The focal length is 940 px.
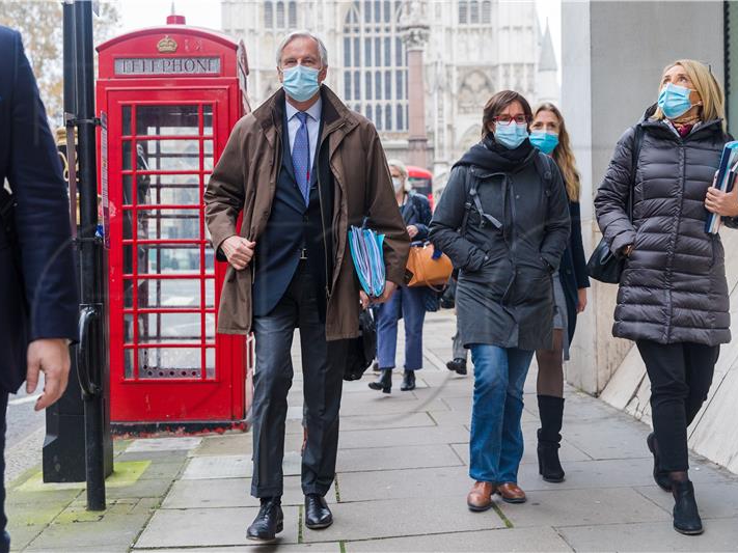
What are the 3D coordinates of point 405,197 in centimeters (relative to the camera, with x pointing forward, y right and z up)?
(786, 30, 66)

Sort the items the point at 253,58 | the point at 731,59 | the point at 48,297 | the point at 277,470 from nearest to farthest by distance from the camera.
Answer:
1. the point at 48,297
2. the point at 277,470
3. the point at 731,59
4. the point at 253,58

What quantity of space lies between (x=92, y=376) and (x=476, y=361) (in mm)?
1692

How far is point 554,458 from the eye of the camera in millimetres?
4478

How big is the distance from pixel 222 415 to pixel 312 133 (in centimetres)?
260

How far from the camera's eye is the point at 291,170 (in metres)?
3.79

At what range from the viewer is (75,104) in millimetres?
4205

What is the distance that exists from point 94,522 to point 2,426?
73.7 inches

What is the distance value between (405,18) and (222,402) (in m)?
58.5

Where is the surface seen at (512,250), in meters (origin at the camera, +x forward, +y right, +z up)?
(4.10, 0.63, 0.11)

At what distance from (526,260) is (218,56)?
271 cm

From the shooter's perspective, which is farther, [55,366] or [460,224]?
[460,224]

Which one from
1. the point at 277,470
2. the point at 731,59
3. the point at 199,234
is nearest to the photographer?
the point at 277,470

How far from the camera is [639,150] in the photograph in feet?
13.1

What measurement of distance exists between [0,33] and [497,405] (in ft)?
8.42

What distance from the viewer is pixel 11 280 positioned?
2.23m

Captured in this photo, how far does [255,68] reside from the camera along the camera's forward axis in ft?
238

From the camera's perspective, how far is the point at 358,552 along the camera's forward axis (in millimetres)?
3478

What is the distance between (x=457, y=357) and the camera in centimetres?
723

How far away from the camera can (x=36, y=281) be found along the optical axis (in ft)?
7.29

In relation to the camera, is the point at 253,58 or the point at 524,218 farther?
the point at 253,58

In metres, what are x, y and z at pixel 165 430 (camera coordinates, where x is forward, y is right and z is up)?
(5.89, -1.28, -0.97)

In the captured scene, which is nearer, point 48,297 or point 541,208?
point 48,297
